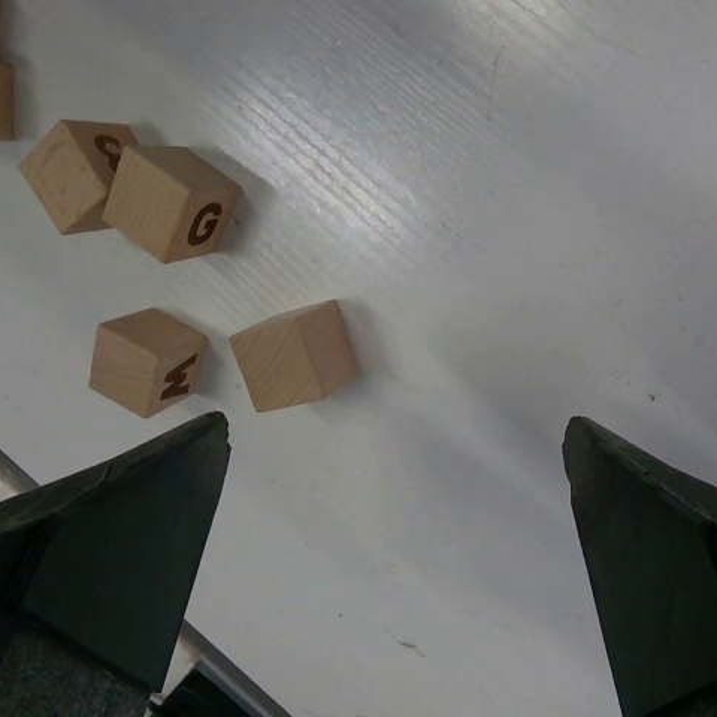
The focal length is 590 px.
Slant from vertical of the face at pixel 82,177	87 degrees
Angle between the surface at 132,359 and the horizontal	3 degrees
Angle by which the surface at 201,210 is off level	89 degrees
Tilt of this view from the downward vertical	30 degrees
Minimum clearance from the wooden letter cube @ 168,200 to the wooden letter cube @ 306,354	0.033 m
